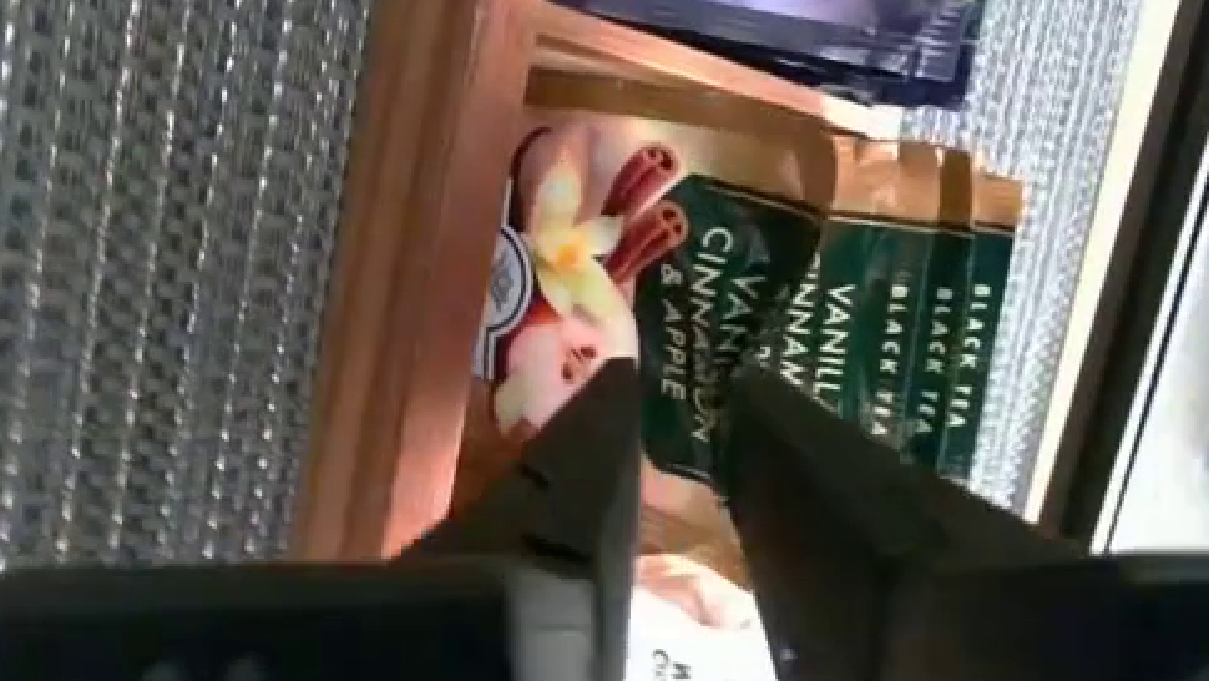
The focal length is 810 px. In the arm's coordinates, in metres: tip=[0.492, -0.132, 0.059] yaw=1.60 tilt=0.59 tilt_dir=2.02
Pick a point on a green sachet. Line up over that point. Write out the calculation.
Green sachet: at (739, 310)
Where the gripper would land: (605, 352)
Error right in the picture ≈ 0.017 m
Error up in the picture ≈ 0.008 m
Picture right, in the arm's axes = (cos(yaw), sin(yaw)) = (cos(1.60), sin(1.60)) = (-0.029, 1.000)
Picture up, in the arm's axes = (-sin(yaw), cos(yaw)) = (-1.000, -0.029)
Move = error right × picture right + error up × picture up = 0.017 × (-0.029, 1.000) + 0.008 × (-1.000, -0.029) = (-0.008, 0.017) m
Target = tip + move = (0.492, -0.132) + (-0.008, 0.017) = (0.484, -0.115) m
Distance to move = √((-0.008)² + 0.017²) = 0.019 m
Lined up before moving (within 0.02 m)? 0.019 < 0.02, so yes
